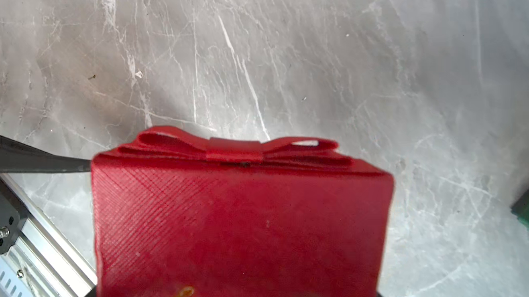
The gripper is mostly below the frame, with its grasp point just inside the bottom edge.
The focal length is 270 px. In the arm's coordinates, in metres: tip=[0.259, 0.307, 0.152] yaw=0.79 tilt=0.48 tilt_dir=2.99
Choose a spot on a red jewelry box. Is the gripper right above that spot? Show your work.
Red jewelry box: pixel (241, 230)
Going straight down, the gripper lands at: (233, 293)
Gap right in the picture ≈ 0.008 m
Gap up in the picture ≈ 0.029 m
Picture right, in the arm's axes = (cos(yaw), sin(yaw)) = (cos(0.79), sin(0.79)) = (0.704, 0.710)
Picture up, in the arm's axes = (-sin(yaw), cos(yaw)) = (-0.710, 0.704)
Move = gap right × picture right + gap up × picture up = 0.008 × (0.704, 0.710) + 0.029 × (-0.710, 0.704) = (-0.015, 0.026) m
Goal = tip + move = (0.259, 0.307) + (-0.015, 0.026) = (0.244, 0.333) m
Distance to move = √((-0.015)² + 0.026²) = 0.030 m
Lined up (within 0.02 m)? 0.030 ≥ 0.02, so no
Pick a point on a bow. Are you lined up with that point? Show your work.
Bow: pixel (163, 141)
Going straight down, the gripper lands at: (233, 293)
Gap right in the picture ≈ -0.015 m
Gap up in the picture ≈ 0.051 m
Picture right, in the arm's axes = (cos(yaw), sin(yaw)) = (cos(0.79), sin(0.79)) = (0.704, 0.710)
Picture up, in the arm's axes = (-sin(yaw), cos(yaw)) = (-0.710, 0.704)
Move = gap right × picture right + gap up × picture up = -0.015 × (0.704, 0.710) + 0.051 × (-0.710, 0.704) = (-0.047, 0.025) m
Goal = tip + move = (0.259, 0.307) + (-0.047, 0.025) = (0.212, 0.332) m
Distance to move = √((-0.047)² + 0.025²) = 0.053 m
Lined up (within 0.02 m)? 0.053 ≥ 0.02, so no
